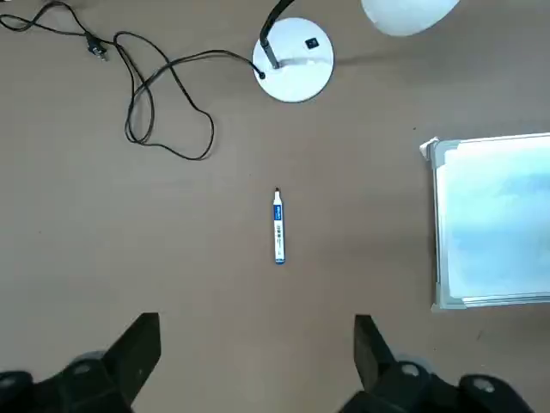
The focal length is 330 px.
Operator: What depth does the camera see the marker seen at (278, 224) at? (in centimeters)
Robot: approximately 60.0 centimetres
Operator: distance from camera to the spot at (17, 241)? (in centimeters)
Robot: approximately 64.0 centimetres
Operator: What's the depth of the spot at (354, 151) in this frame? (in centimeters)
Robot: approximately 58.8 centimetres
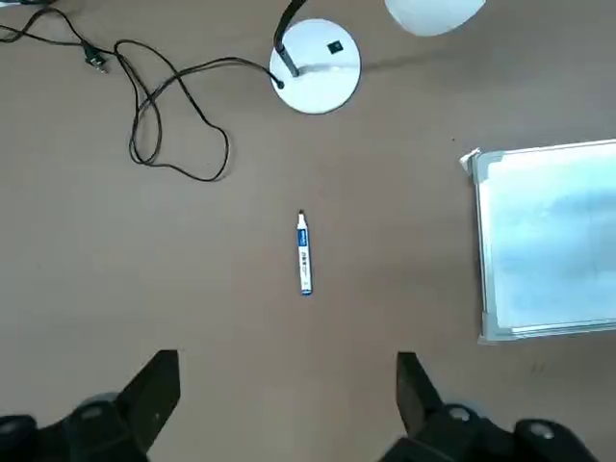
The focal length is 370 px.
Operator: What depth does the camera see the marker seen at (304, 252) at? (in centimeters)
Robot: approximately 59.9 centimetres
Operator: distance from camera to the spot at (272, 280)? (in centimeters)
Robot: approximately 61.3 centimetres
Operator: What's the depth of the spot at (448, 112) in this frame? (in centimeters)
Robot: approximately 57.5 centimetres
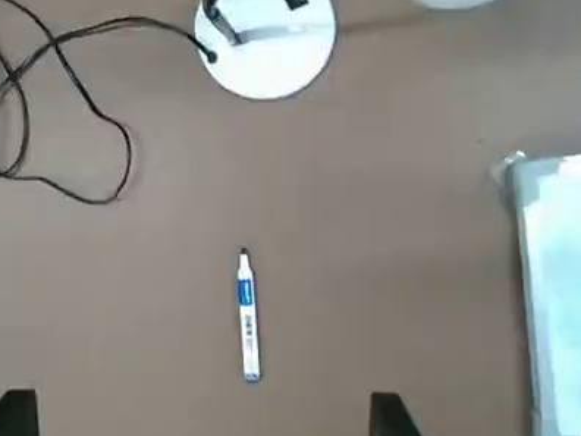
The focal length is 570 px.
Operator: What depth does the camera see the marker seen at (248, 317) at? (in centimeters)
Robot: approximately 58.1 centimetres
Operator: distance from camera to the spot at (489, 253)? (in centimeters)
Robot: approximately 58.9 centimetres
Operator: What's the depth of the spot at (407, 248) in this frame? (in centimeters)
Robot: approximately 58.7 centimetres
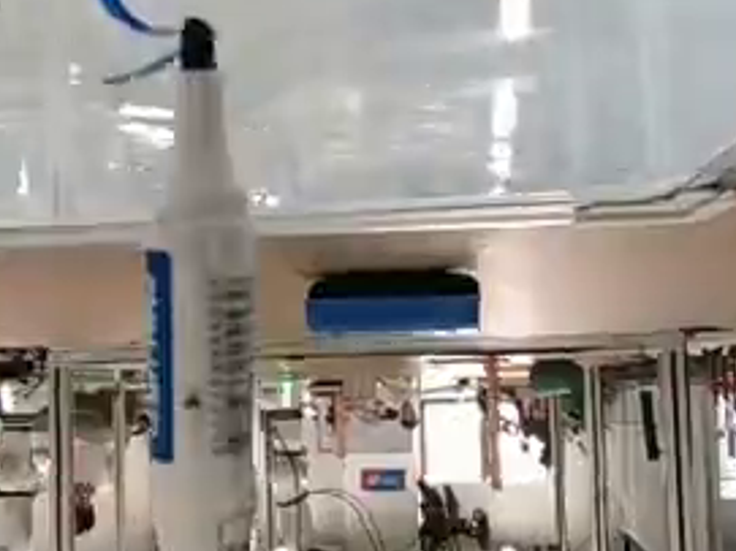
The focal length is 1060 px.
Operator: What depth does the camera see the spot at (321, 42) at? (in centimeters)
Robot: approximately 19.3 centimetres
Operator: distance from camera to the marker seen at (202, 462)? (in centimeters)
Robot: approximately 13.2 centimetres
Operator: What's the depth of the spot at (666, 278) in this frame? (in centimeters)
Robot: approximately 69.6 centimetres
